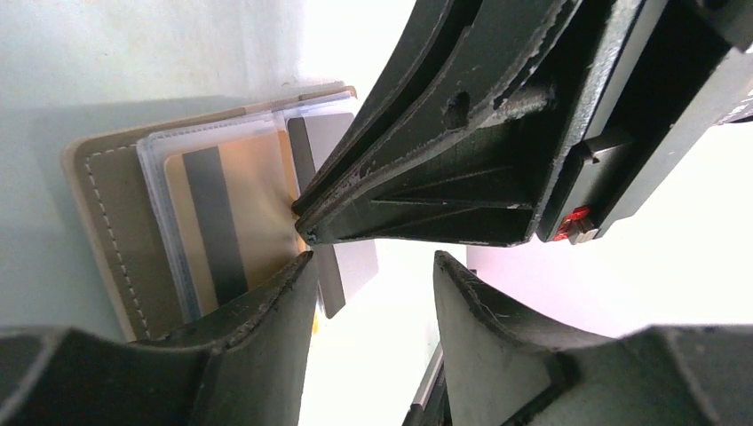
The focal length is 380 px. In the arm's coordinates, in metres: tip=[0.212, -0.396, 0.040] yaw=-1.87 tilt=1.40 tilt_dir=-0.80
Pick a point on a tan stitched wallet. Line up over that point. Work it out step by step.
Tan stitched wallet: pixel (92, 231)
Spot straight below the gripper: (296, 261)
Error right in the picture ≈ -0.086 m
Error up in the picture ≈ 0.004 m
Picture right, in the arm's axes = (cos(yaw), sin(yaw)) = (cos(-1.87), sin(-1.87)) = (-0.295, -0.956)
Picture up, in the arm's axes = (-sin(yaw), cos(yaw)) = (0.956, -0.295)
Move = error right × picture right + error up × picture up = -0.086 × (-0.295, -0.956) + 0.004 × (0.956, -0.295) = (0.029, 0.081) m
Goal = tip + move = (0.212, -0.396) + (0.029, 0.081) = (0.241, -0.315) m
Length of the move = √(0.029² + 0.081²) = 0.086 m
Lined up to begin with (within 0.02 m)? 0.086 ≥ 0.02, so no
